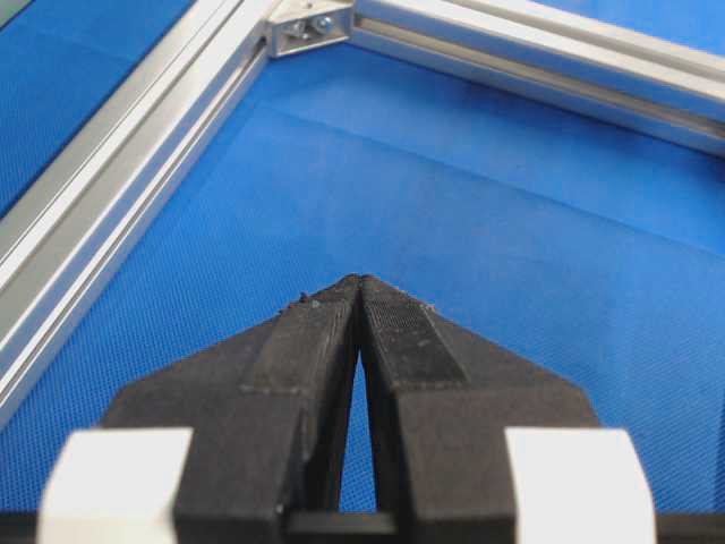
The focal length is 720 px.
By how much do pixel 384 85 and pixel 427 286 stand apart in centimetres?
10.9

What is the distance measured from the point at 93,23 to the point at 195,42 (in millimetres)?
67

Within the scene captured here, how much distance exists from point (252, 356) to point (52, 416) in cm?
15.5

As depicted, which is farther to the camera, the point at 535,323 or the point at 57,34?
the point at 57,34

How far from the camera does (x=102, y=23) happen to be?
33.5 centimetres

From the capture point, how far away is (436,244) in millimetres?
270

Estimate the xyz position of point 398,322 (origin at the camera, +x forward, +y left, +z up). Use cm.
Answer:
(11.1, -0.7, -0.8)

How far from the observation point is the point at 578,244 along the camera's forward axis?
0.27 meters

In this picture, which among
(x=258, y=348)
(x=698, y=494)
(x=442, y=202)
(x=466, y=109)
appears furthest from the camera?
(x=466, y=109)

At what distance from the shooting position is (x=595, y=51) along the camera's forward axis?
0.959 feet

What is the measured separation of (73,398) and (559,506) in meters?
0.19

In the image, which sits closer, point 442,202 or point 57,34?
point 442,202

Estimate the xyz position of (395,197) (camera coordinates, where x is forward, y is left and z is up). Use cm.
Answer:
(28.2, -1.8, 2.7)

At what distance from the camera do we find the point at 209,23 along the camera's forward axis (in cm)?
31.0

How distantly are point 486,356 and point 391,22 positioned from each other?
10.15 inches

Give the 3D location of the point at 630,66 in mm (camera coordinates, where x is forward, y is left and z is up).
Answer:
(288, -112, 81)

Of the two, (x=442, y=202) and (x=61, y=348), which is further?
(x=442, y=202)

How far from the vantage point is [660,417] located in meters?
0.23

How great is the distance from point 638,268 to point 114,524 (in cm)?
24.5

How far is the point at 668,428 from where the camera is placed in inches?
9.07

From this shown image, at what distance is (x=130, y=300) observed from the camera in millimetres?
246

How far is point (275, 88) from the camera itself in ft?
1.03

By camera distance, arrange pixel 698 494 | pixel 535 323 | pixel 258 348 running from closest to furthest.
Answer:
pixel 258 348, pixel 698 494, pixel 535 323
